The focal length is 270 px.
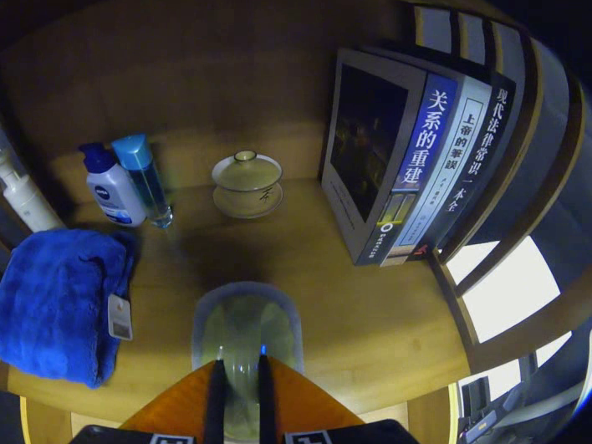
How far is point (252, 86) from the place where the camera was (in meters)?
0.307

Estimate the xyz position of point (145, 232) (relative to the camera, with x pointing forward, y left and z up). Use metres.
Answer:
(0.335, 0.204, -0.013)

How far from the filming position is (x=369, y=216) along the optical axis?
0.278 m

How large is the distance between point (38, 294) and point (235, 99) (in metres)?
0.352

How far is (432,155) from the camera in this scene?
20.0 cm

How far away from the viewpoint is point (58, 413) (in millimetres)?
171

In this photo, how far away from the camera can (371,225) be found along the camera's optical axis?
10.81 inches

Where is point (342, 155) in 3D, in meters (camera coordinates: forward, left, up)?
(0.330, -0.060, 0.094)

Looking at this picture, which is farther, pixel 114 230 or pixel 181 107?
pixel 114 230

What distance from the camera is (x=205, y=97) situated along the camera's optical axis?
0.997 ft

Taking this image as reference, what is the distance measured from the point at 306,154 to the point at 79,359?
0.411m

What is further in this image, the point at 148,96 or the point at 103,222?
the point at 103,222

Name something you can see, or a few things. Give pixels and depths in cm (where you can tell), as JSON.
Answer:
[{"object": "counter", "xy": [359, 318], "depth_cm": 26.9}, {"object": "folded blue towel", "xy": [58, 302], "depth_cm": 16.8}, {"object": "white pump bottle", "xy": [25, 193], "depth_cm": 21.8}, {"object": "blue-capped bottle", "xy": [144, 176], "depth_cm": 27.5}, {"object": "translucent glass cup", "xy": [247, 335]}]

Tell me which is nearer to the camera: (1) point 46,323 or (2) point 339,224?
(1) point 46,323

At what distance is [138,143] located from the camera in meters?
0.246

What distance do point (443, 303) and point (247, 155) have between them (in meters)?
0.321

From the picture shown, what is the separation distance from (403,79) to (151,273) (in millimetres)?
344

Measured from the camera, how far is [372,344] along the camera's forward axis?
9.75 inches
